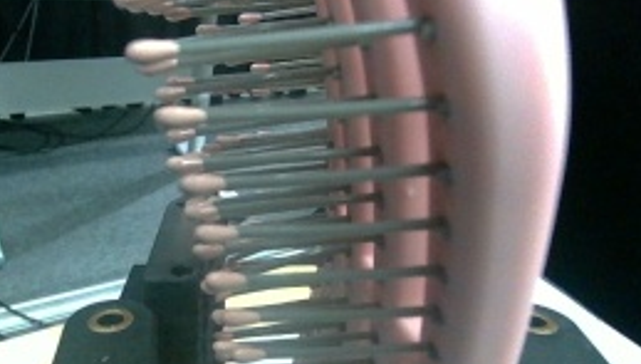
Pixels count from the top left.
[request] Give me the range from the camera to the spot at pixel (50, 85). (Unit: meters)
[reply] ~1.50 m
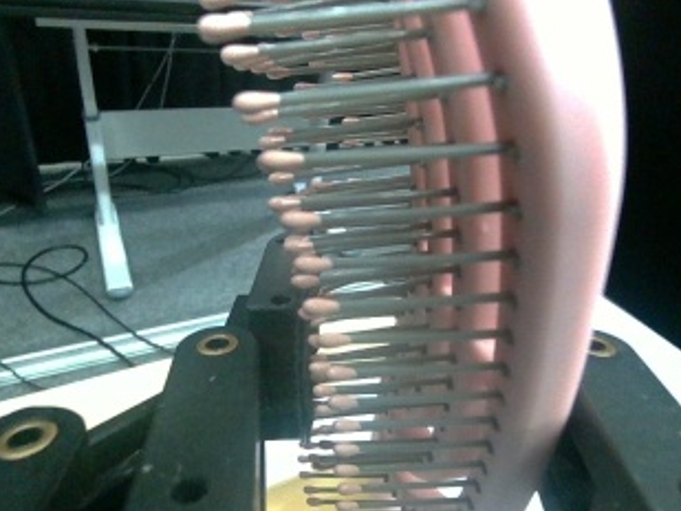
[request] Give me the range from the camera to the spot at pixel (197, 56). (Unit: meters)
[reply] ~1.57 m
